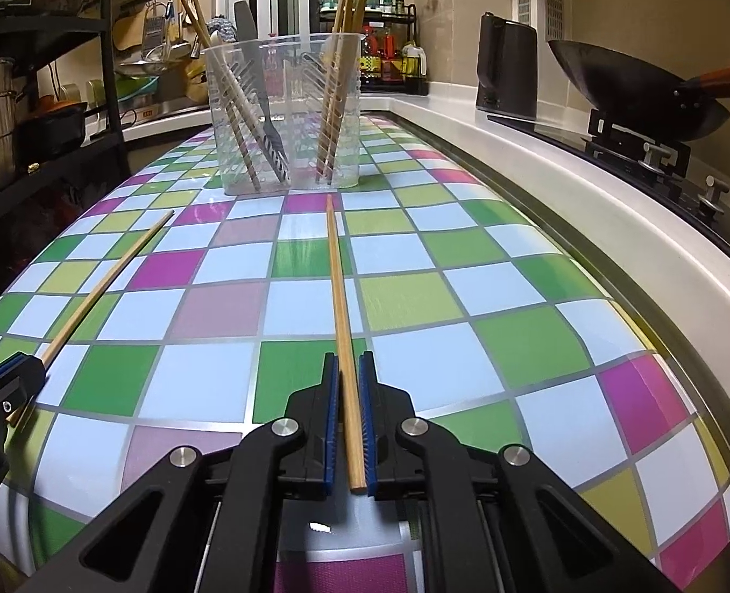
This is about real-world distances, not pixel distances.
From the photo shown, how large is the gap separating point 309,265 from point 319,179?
0.482 ft

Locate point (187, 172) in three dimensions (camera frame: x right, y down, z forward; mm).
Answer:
(-240, -167, 379)

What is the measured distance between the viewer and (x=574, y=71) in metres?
0.345

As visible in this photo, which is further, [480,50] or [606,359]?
[480,50]

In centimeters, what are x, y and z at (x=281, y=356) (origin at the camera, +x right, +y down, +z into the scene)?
(-3.7, 2.7, 14.2)

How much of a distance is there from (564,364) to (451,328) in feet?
0.195

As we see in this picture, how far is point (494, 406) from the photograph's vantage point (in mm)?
120

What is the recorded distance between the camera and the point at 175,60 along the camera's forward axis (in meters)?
0.948

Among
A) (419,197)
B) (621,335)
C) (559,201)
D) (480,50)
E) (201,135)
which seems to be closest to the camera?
(621,335)

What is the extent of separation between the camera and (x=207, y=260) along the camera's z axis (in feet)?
0.673

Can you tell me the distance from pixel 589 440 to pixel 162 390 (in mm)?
181

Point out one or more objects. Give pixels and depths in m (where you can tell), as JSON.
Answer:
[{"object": "dark slotted spatula", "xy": [261, 109], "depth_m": 0.263}, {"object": "black wok", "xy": [632, 88]}, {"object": "cup", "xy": [288, 115], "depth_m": 0.269}]

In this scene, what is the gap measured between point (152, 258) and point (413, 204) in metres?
0.218

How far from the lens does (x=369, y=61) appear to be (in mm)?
1049

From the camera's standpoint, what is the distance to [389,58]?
1.071 m

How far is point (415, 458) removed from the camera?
7.0 cm

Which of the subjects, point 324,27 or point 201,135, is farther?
point 324,27

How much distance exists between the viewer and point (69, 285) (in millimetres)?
175
